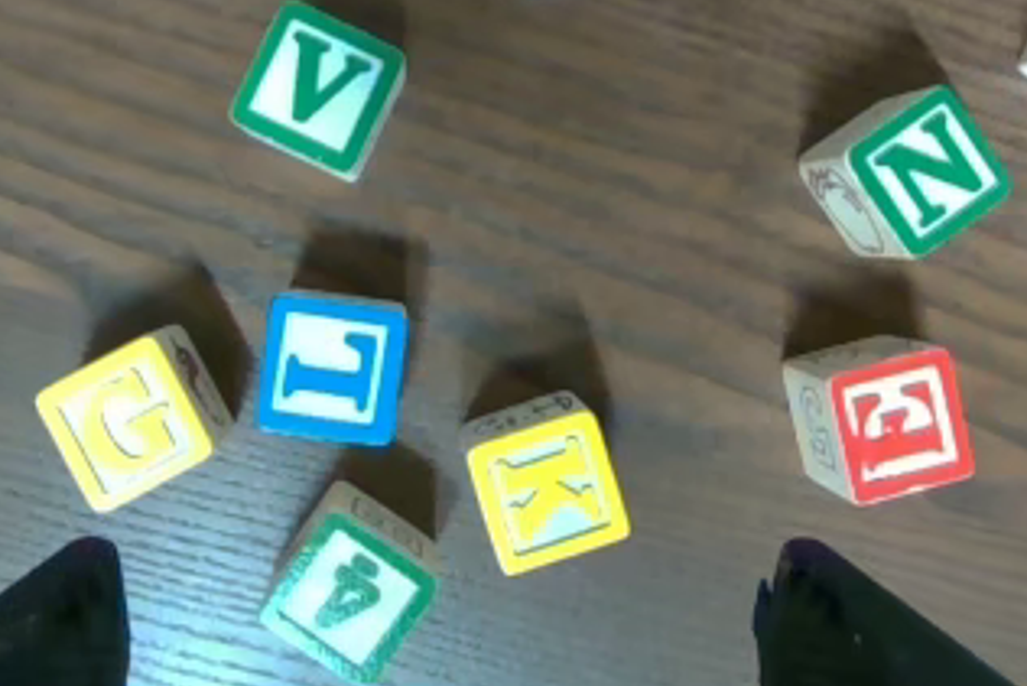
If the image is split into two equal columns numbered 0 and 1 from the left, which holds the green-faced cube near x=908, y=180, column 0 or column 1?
Column 1
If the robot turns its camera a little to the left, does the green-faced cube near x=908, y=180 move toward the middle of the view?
No
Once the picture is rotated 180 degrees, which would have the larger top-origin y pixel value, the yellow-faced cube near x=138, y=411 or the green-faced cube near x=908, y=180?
The green-faced cube
